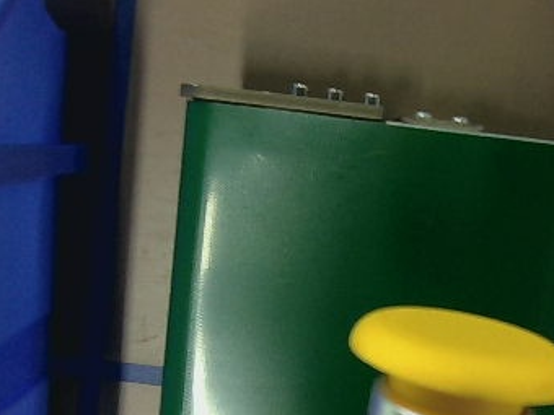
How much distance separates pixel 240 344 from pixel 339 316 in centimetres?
4.2

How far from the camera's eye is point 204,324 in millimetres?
310

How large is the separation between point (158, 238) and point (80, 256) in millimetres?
40

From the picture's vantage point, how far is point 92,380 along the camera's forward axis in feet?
1.286

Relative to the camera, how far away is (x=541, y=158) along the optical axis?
0.289 metres

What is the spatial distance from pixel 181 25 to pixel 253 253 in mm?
126

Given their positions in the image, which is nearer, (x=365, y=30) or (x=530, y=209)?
(x=530, y=209)

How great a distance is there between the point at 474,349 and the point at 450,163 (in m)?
0.175

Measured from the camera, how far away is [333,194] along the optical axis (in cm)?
30.0

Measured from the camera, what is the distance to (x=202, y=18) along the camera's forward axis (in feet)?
1.204

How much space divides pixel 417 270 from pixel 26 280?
0.175 meters

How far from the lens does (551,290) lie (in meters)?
0.294

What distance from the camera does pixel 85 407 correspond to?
0.394 meters

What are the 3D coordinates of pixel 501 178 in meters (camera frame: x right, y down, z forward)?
(0.088, -0.012, 0.292)

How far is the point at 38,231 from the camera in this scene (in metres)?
0.357

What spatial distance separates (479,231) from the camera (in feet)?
0.967

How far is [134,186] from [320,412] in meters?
0.146

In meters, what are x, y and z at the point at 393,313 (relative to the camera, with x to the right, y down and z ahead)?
(0.022, 0.020, 0.142)

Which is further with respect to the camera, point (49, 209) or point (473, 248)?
point (49, 209)

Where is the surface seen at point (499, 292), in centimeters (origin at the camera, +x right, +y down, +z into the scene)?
(8.9, 3.4, 29.6)

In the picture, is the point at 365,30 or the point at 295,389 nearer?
the point at 295,389
